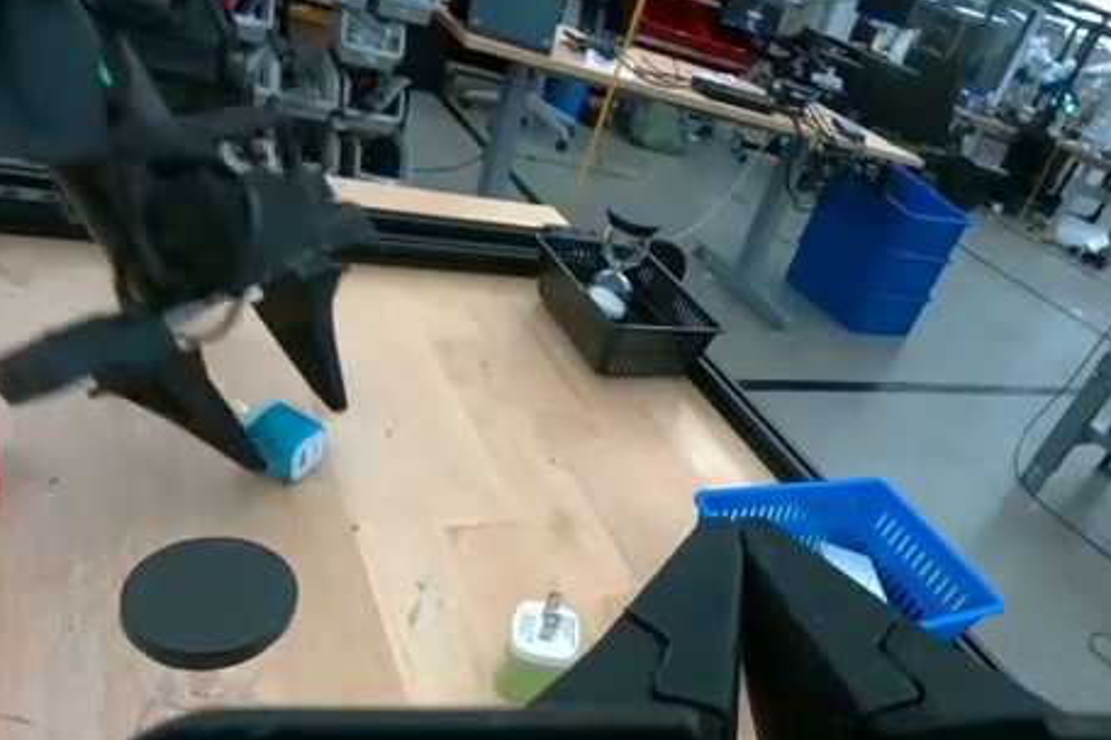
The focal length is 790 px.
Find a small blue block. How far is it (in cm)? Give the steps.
Position in the image: (288, 434)
Edges: (274, 403), (304, 475)
Size in pixels = √((304 - 274)² + (475 - 403)²) = 78 px
True size ≈ 4.1 cm
Distance = focal length × true size / size in pixels = 790 × 4.1 / 78 = 41.5 cm
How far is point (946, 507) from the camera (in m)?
2.413
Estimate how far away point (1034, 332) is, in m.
4.302
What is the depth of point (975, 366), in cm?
357.9
